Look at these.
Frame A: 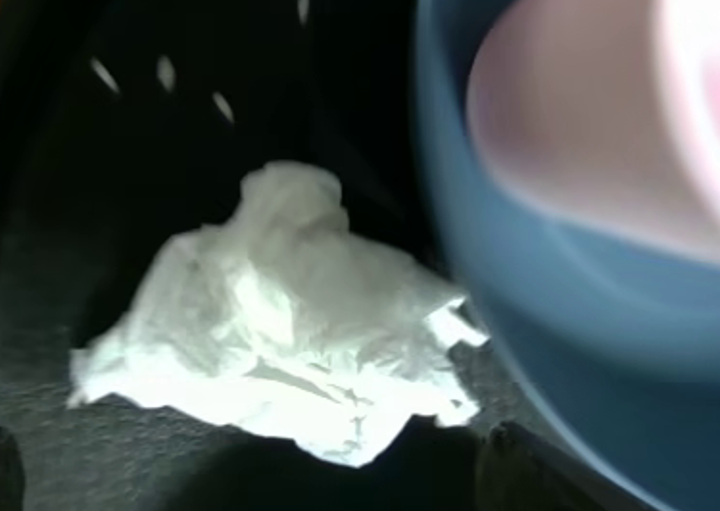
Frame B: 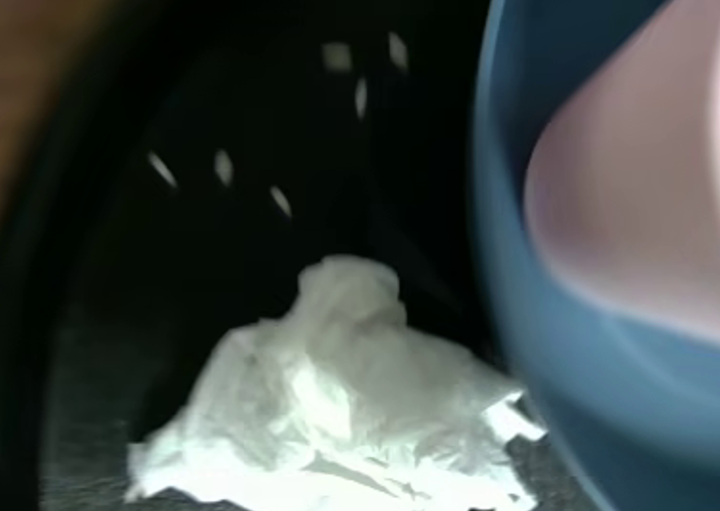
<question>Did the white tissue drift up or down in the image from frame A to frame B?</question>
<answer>down</answer>
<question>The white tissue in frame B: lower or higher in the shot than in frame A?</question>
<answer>lower</answer>
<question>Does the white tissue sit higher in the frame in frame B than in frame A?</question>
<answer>no</answer>
